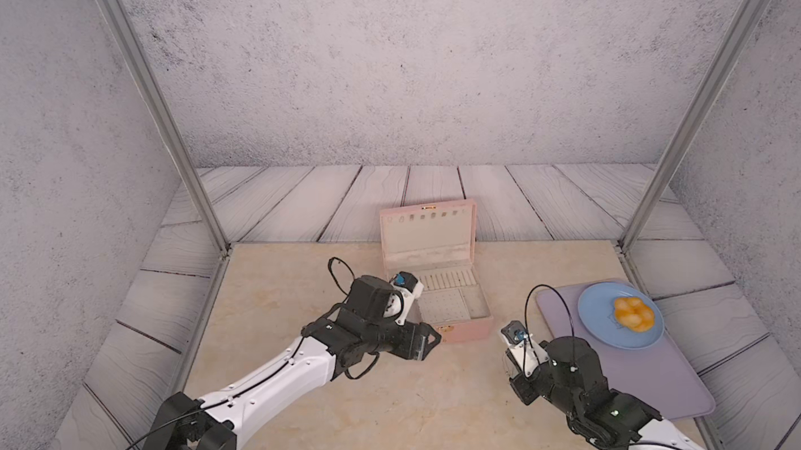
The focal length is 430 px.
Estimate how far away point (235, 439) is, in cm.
43.7
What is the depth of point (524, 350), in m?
0.671
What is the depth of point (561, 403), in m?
0.649
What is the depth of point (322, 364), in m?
0.566
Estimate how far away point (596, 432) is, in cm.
57.4
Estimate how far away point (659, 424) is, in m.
0.551
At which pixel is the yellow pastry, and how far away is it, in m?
(632, 313), 1.032 m
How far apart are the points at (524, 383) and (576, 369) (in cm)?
13.9
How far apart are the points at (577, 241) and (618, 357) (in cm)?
40.1
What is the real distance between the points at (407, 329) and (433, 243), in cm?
33.8
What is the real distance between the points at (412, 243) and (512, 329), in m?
0.388
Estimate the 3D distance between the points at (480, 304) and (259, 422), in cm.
64.5
